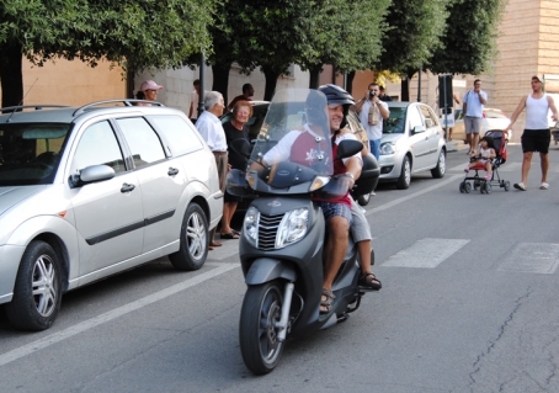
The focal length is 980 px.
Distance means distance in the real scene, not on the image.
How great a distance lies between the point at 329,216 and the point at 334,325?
0.93 metres

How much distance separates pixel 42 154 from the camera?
7784 millimetres

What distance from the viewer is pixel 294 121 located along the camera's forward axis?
258 inches

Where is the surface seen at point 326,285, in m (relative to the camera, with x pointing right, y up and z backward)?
(0.32, -0.59, -6.56)

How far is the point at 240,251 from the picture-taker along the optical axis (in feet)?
20.4

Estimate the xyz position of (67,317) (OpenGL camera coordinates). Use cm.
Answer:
(-166, -95, -756)

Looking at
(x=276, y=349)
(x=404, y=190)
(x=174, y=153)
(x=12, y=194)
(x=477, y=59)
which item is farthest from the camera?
(x=477, y=59)

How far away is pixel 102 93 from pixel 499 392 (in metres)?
18.7

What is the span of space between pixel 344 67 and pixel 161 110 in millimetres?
13912

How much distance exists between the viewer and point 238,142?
12498 millimetres

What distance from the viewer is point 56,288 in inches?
283

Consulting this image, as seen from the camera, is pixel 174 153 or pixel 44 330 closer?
pixel 44 330

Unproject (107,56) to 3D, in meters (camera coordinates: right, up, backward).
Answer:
(-2.39, 1.95, -13.52)

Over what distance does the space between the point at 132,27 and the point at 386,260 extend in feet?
15.8

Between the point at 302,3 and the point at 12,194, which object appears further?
the point at 302,3

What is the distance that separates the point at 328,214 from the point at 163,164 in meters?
2.86

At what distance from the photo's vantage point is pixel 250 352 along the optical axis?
5.76 meters

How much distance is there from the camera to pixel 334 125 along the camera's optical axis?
6690mm

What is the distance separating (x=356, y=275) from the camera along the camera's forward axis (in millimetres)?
6956

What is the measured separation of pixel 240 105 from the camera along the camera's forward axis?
12.2m

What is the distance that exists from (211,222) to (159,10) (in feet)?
14.6

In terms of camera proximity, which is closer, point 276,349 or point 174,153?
point 276,349

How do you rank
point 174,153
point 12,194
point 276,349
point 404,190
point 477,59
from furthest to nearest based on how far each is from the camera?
point 477,59, point 404,190, point 174,153, point 12,194, point 276,349
